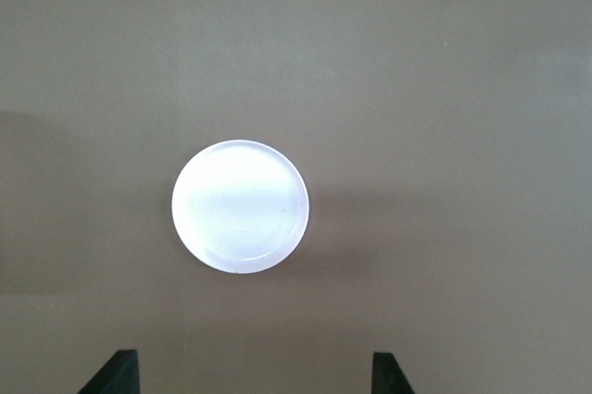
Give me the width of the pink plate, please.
About 187 mm
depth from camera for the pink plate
About 555 mm
